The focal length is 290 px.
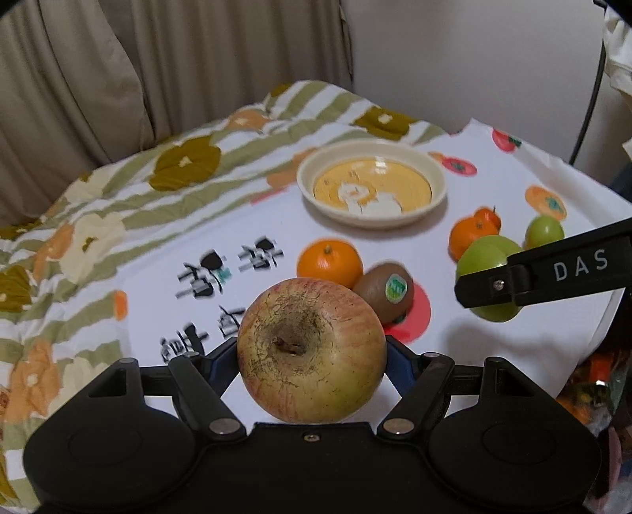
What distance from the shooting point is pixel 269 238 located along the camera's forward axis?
35.6 cm

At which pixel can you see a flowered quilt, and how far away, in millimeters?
(98, 206), 789 millimeters

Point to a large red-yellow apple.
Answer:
(312, 350)

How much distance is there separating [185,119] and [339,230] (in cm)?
117.4

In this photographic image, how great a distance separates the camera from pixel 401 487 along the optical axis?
1.67 inches

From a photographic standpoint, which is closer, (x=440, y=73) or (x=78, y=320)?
(x=78, y=320)

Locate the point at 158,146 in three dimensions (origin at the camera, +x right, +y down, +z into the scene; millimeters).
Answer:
(-638, -533, 1022)

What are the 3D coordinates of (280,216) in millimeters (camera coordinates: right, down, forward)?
(-41, -77, 382)

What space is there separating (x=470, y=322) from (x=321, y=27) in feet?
5.016

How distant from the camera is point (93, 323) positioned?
0.541 metres

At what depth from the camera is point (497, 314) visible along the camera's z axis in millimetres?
144

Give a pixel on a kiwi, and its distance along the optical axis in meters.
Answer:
[383, 295], 0.241 meters

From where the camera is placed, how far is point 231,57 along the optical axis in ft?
3.369

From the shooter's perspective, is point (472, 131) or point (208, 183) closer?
point (472, 131)

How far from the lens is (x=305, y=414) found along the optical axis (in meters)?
0.110

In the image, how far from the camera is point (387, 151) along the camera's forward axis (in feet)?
1.395

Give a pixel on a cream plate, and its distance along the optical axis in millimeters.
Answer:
(431, 174), 377 millimeters

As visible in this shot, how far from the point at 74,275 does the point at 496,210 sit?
3.207 feet

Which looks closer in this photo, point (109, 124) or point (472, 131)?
point (472, 131)

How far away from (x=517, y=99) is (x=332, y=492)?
3.628 ft

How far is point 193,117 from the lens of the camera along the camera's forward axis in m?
1.132
